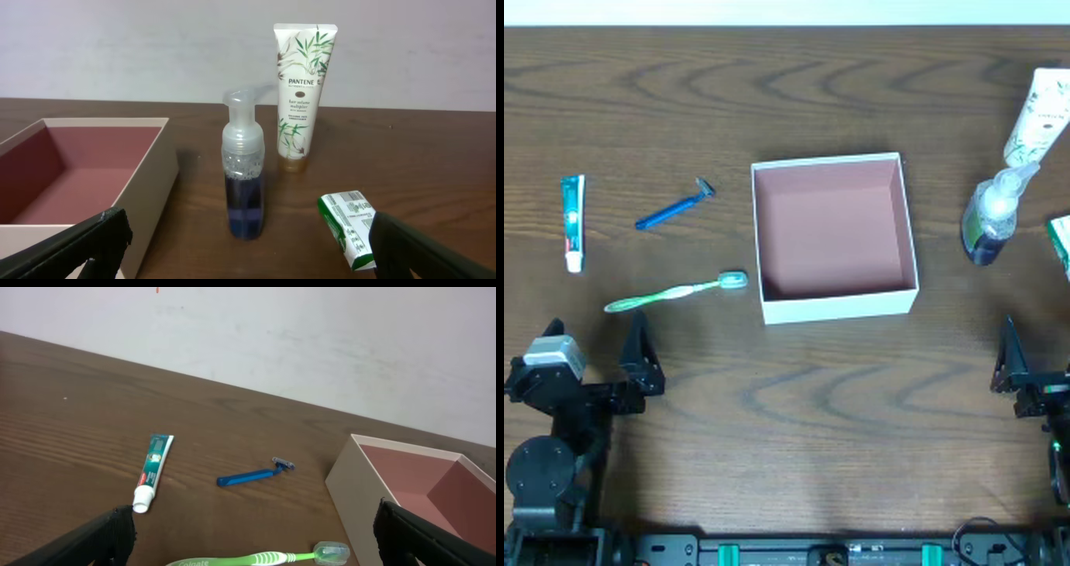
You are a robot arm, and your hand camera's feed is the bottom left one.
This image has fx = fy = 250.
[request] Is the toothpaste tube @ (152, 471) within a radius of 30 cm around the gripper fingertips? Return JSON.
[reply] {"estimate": true}
